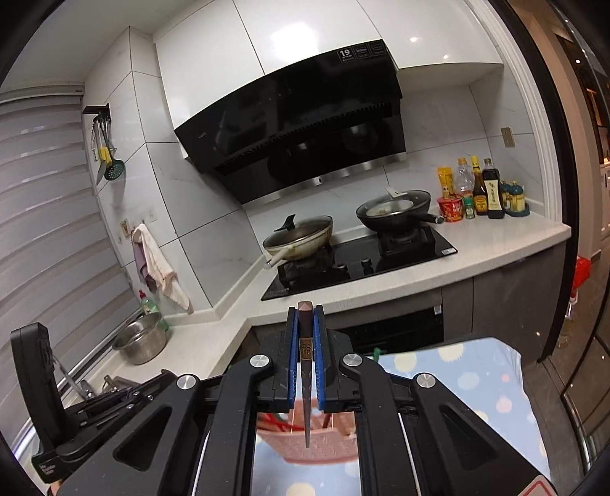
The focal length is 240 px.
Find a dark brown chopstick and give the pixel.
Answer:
(306, 378)

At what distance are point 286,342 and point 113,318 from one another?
1150 millimetres

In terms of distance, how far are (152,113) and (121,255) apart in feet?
2.201

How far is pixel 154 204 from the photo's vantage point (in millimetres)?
744

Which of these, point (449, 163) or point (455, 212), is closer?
point (455, 212)

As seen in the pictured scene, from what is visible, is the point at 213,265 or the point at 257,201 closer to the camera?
the point at 213,265

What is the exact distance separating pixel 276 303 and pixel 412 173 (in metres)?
0.911

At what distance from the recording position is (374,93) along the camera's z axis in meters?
0.678

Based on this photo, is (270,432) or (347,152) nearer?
(270,432)

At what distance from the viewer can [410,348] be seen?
76.8cm

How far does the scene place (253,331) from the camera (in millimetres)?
845

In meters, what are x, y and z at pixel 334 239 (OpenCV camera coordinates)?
(0.151, -0.092, 1.250)

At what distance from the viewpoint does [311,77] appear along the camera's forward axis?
65.2 cm

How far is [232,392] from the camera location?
0.201 ft

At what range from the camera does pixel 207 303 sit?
85.8 cm

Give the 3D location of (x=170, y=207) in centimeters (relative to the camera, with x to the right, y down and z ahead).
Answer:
(-50.6, -18.1, 76.3)

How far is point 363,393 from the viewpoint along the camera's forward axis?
62mm

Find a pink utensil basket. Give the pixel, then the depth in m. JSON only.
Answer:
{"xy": [304, 451], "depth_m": 0.289}

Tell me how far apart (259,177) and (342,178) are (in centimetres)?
42.2
